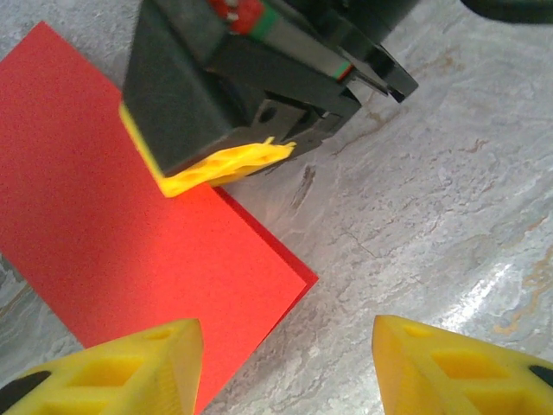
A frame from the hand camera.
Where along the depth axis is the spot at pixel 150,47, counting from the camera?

4.2 inches

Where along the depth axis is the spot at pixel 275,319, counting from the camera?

4.9 inches

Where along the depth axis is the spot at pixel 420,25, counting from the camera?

7.3 inches

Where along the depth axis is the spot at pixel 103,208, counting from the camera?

6.1 inches

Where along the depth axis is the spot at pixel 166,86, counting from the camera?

4.1 inches

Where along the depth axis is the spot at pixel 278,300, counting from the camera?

4.9 inches

